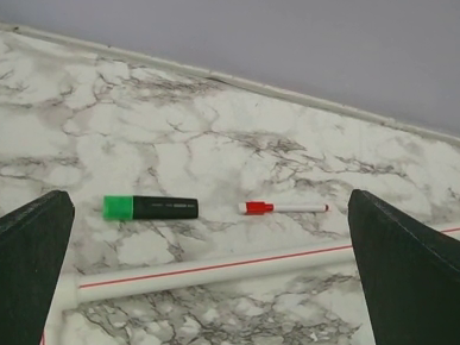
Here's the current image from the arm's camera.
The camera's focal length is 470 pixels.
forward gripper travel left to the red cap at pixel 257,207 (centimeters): 20.9
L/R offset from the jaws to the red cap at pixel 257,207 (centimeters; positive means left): -3.7
